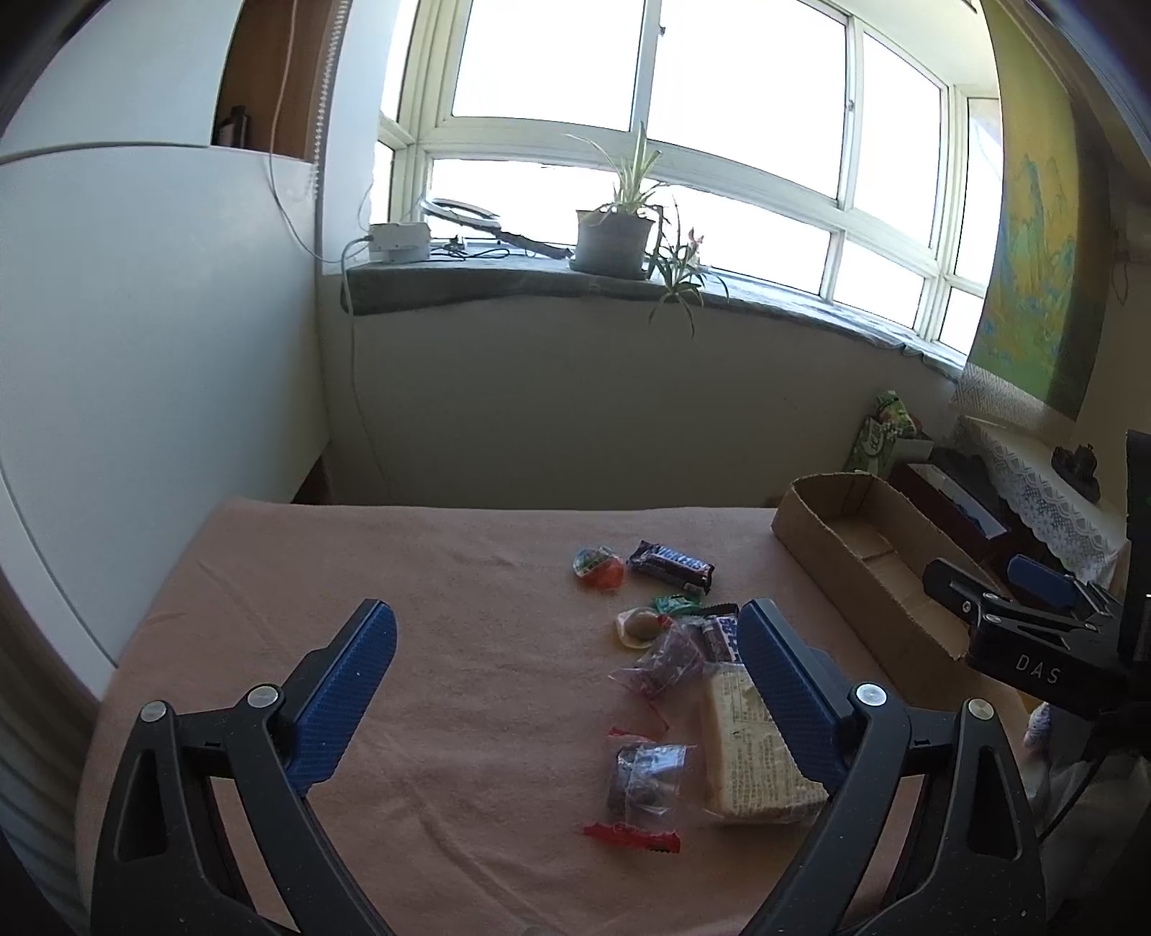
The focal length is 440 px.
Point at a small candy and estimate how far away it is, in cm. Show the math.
Position in the image: (597, 567)
Endpoints: (575, 555), (623, 579)
Span in the image = √((623 - 575)² + (579 - 555)²) = 54 px
Physical span ≈ 4.6 cm
Distance from the camera = focal length × physical span / span in the image = 440 × 4.6 / 54 = 37.5 cm
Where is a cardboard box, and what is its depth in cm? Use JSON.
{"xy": [853, 531], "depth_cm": 44.7}
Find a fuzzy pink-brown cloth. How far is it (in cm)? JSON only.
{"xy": [465, 788], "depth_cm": 20.2}
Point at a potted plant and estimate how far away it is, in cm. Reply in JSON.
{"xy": [613, 232], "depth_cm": 65.7}
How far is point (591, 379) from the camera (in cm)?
76.5
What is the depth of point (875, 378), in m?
0.835
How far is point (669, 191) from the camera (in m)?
1.232
